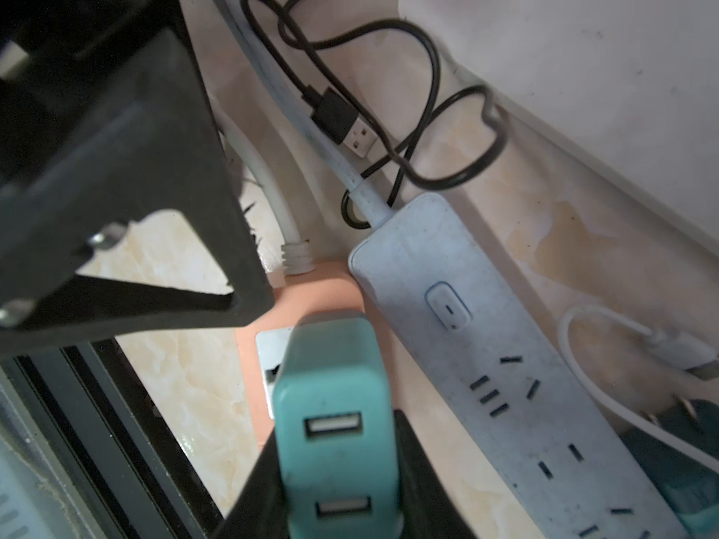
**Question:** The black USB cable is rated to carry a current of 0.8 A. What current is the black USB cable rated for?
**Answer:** The black USB cable is rated for 0.8 A.

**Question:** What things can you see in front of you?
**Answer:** I can see power strips, a teal charger with two USB ports, another teal plug, black and white cables, and part of a black gripper.

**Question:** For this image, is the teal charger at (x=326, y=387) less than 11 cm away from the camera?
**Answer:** yes

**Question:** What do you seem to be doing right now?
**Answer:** I seem to be plugging in or unplugging a charger at a power strip.

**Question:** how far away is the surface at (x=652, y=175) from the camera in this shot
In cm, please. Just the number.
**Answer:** 12.2

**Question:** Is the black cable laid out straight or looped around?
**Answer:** The black cable is looped and tangled.

